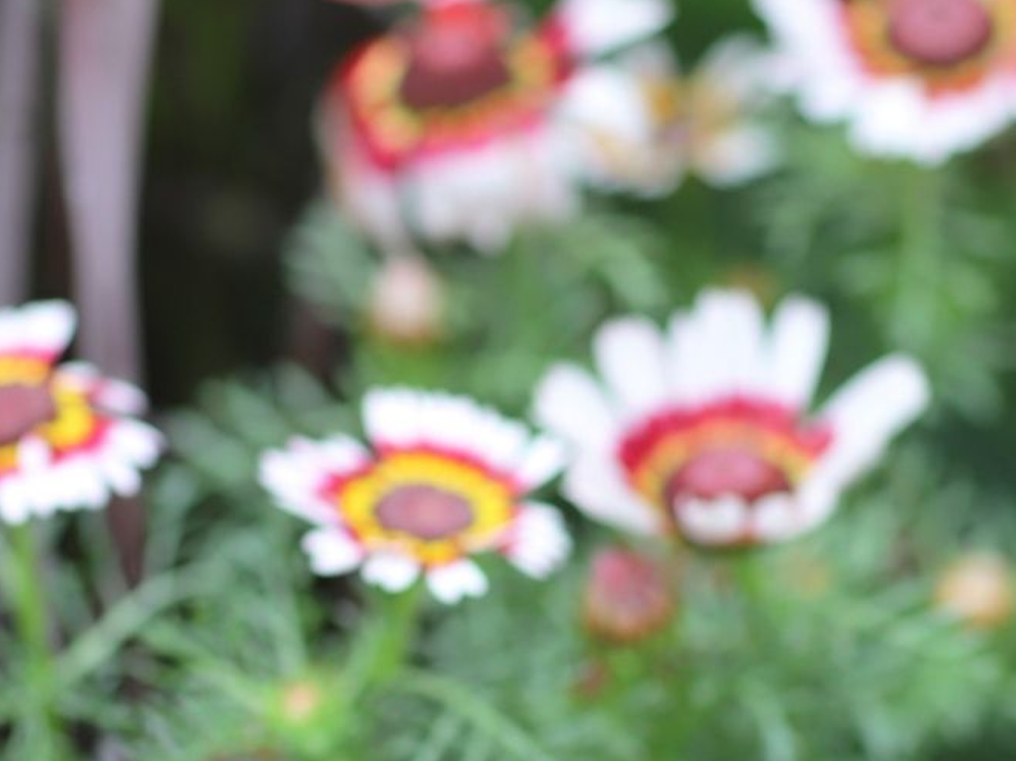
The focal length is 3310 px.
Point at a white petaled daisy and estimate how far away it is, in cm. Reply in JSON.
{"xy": [723, 423], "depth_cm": 48.0}
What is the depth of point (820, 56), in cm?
52.9
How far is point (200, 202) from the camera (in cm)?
64.2
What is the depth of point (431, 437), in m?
0.44
